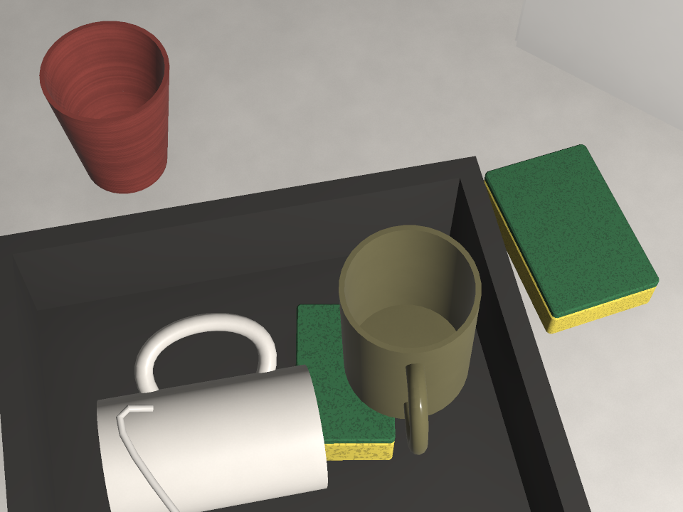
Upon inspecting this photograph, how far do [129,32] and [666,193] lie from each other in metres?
0.376

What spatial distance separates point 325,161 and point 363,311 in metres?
0.160

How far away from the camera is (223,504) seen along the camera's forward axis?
637 mm

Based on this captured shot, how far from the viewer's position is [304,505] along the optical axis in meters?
0.707

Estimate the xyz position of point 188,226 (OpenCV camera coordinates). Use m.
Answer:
(-0.092, -0.018, 0.721)

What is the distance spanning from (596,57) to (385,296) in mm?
261

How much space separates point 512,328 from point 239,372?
0.176 meters

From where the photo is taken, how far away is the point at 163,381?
0.746 m

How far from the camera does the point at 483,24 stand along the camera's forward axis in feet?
2.946

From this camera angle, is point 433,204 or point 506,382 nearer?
point 506,382

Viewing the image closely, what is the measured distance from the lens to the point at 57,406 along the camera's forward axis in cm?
73.7

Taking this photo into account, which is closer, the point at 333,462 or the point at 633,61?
the point at 333,462

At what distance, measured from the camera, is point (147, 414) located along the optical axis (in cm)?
62.5

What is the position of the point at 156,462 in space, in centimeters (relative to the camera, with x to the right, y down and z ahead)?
(-9.4, 10.6, 61.5)

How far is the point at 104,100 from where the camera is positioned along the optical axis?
2.680ft

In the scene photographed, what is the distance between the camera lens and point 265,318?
769 mm

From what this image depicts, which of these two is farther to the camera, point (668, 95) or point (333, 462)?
point (668, 95)
